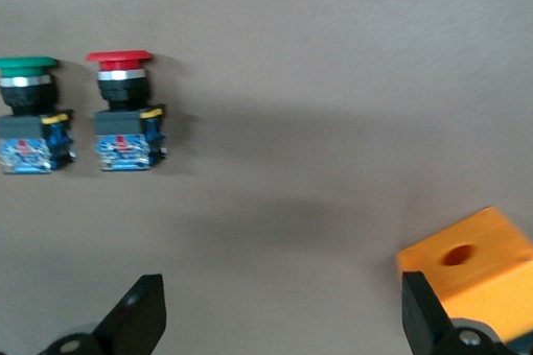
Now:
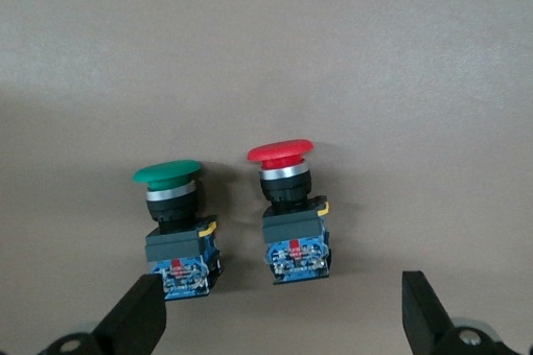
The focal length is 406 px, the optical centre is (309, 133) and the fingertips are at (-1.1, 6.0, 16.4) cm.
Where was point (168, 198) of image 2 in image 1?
[18, 86]
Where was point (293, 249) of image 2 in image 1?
[119, 143]
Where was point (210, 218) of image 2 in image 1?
[65, 111]
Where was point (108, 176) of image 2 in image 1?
out of view
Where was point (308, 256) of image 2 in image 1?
[131, 151]
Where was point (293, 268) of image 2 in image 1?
[118, 159]
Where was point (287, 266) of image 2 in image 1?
[113, 157]
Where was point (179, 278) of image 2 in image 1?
[24, 156]
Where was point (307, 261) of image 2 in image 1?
[130, 155]
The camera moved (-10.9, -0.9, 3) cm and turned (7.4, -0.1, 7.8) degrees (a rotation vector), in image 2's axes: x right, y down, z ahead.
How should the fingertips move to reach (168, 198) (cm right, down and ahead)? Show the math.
Same point in image 1: (18, 86)
Lens distortion: small
With the camera's turn undone = (18, 86) rotated by (-7.4, 0.1, -7.8) degrees = (19, 178)
Shift in x = 19 - 168 = -149 px
Pixels from centre = 19 - 309 = -290 px
Depth = (focal length * move right - pixels from centre * move ahead) / shift = (406 * (-10.9) - (-290) * 3) / (-149) = (-4425.4 - (-870)) / (-149) = -3555.4 / (-149) = 23.9 cm
Right of the camera = (x - centre x) * depth / focal length = (168 - 309) * 23.9 / 406 = -8.3 cm
Down from the camera = (y - centre y) * depth / focal length = (198 - 133) * 23.9 / 406 = 3.8 cm
From the fingertips = (right, down, depth) - fingertips = (-8.3, 3.8, 23.9) - (-1.1, 6.0, 16.4) = (-7.2, -2.2, 7.5) cm
Between the fingers? no
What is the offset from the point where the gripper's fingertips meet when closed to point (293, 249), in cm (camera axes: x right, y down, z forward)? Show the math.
Same point in image 1: (119, 143)
Lens distortion: small
With the camera's turn undone = (119, 143) rotated by (-7.4, 0.1, -7.8) degrees = (124, 222)
Shift in x = 124 - 293 = -169 px
Pixels from centre = 124 - 309 = -185 px
Depth = (focal length * move right - pixels from centre * move ahead) / shift = (406 * (-10.9) - (-185) * 3) / (-169) = (-4425.4 - (-555)) / (-169) = -3870.4 / (-169) = 22.9 cm
Right of the camera = (x - centre x) * depth / focal length = (293 - 309) * 22.9 / 406 = -0.9 cm
Down from the camera = (y - centre y) * depth / focal length = (249 - 133) * 22.9 / 406 = 6.5 cm
From the fingertips = (right, down, depth) - fingertips = (-0.9, 6.5, 22.9) - (-1.1, 6.0, 16.4) = (0.2, 0.5, 6.5) cm
Between the fingers? no
